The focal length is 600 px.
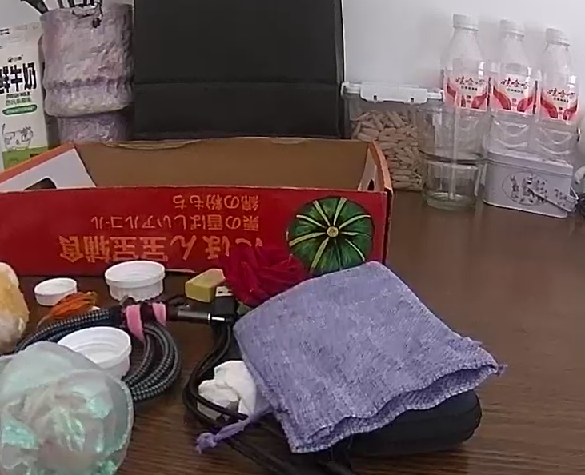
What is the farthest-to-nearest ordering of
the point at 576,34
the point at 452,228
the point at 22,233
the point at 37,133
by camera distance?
the point at 37,133
the point at 576,34
the point at 452,228
the point at 22,233

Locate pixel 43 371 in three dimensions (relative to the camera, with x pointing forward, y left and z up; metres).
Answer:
(0.207, 0.094, -0.049)

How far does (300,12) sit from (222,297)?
0.440m

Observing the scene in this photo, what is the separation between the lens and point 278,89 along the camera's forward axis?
0.703 meters

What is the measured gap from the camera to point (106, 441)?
0.683 feet

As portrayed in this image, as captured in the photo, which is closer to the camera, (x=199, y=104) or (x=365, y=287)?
(x=365, y=287)

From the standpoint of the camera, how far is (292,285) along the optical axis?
367 millimetres

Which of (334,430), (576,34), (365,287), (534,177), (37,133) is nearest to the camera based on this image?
(334,430)

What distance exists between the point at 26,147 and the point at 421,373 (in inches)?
28.82

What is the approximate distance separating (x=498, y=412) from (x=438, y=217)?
0.358 m

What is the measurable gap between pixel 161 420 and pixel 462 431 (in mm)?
139

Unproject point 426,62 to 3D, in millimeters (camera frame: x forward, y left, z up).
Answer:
(774, -184, 242)

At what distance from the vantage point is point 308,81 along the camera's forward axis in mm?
693

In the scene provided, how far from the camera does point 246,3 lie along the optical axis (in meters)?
0.683

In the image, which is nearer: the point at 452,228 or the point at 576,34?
the point at 452,228

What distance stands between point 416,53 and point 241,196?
477mm

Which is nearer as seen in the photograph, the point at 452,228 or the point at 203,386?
the point at 203,386

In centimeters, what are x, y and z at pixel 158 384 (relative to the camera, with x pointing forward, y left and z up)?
(27.7, 6.5, -7.0)

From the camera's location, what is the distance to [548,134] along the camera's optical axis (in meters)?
0.719

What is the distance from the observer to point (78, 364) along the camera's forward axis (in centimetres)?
21.5

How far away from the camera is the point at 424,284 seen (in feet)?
1.417

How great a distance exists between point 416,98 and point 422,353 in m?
0.491

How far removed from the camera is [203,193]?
40.7 centimetres
